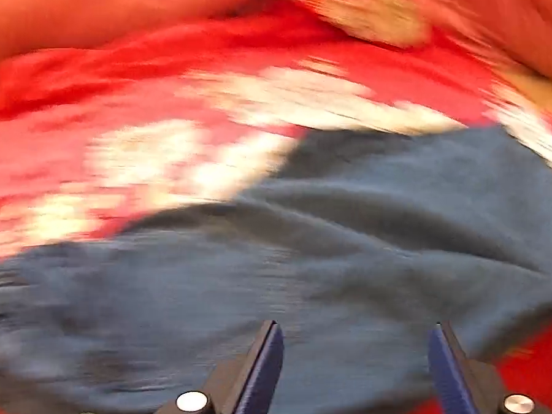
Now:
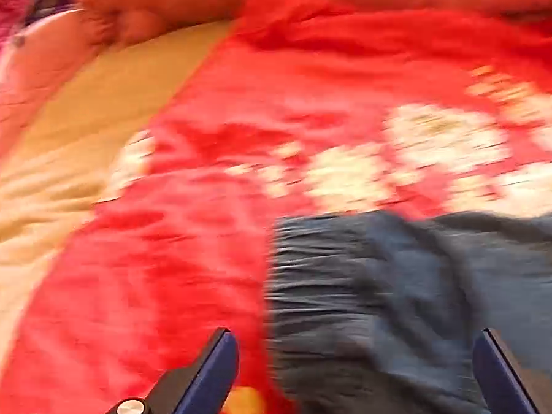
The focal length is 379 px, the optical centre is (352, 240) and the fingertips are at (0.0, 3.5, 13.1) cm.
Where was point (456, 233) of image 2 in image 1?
[130, 238]
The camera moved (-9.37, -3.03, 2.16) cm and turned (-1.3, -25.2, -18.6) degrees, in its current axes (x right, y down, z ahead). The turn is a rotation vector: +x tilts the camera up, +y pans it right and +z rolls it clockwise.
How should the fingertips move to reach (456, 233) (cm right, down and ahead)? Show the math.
Same point in image 1: (130, 238)
Lens distortion: too large to triangulate
Depth by eye ≈ 20.4 cm
Right of the camera ≈ 5.8 cm
Down from the camera ≈ -0.4 cm
Offset = (right, down, depth) - fingertips = (5.8, -0.4, 20.4) - (0.0, 3.5, 13.1) = (5.8, -3.9, 7.3) cm
Is that point where the fingertips would close? no
